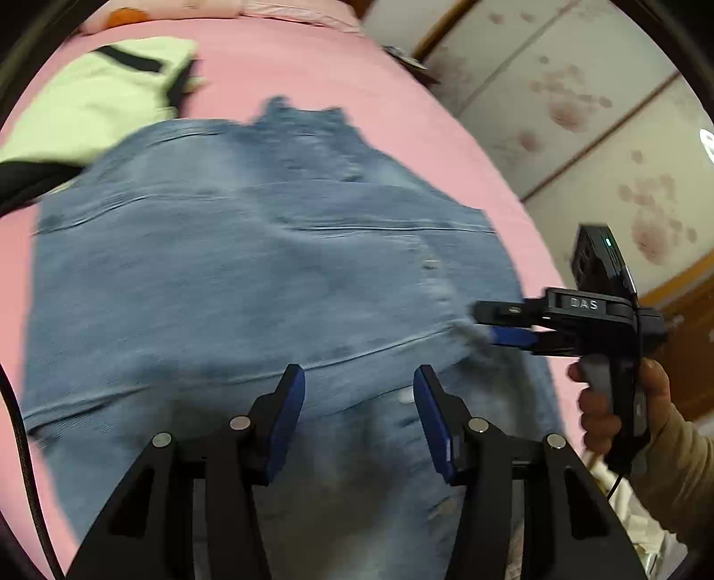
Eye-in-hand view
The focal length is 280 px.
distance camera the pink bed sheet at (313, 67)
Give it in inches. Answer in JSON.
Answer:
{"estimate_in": 17.9}
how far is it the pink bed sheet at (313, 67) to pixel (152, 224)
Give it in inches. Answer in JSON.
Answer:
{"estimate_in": 22.0}
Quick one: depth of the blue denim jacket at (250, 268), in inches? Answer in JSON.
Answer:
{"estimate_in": 7.4}
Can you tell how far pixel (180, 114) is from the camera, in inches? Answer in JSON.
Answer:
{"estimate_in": 8.8}
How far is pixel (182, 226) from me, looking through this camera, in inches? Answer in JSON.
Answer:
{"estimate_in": 7.0}
